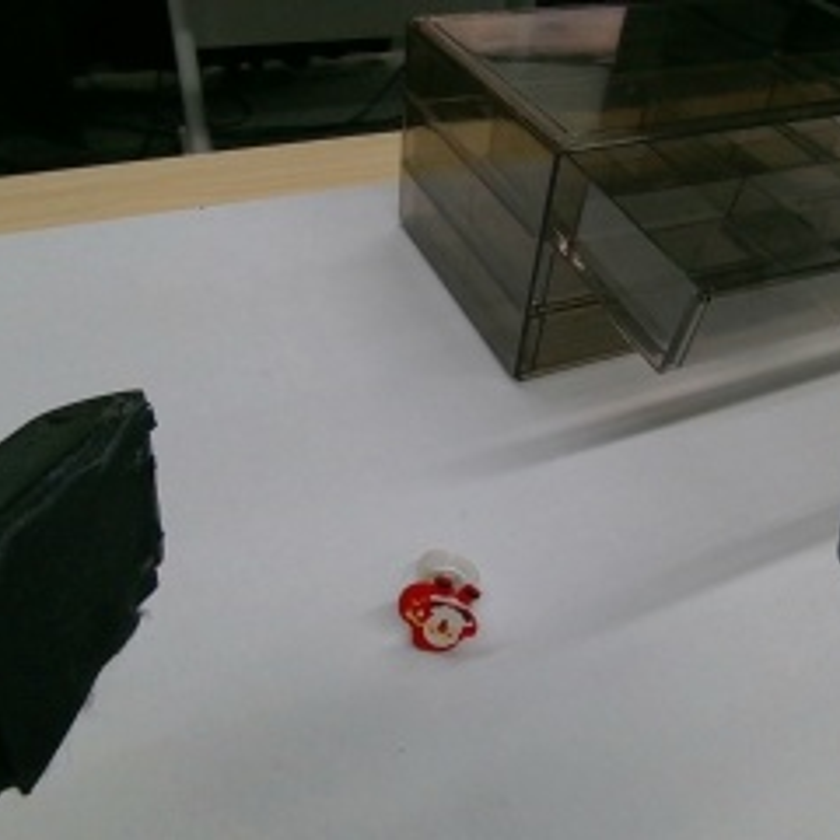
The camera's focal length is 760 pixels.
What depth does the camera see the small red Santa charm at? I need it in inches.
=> 8.9 inches
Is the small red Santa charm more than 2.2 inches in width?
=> No
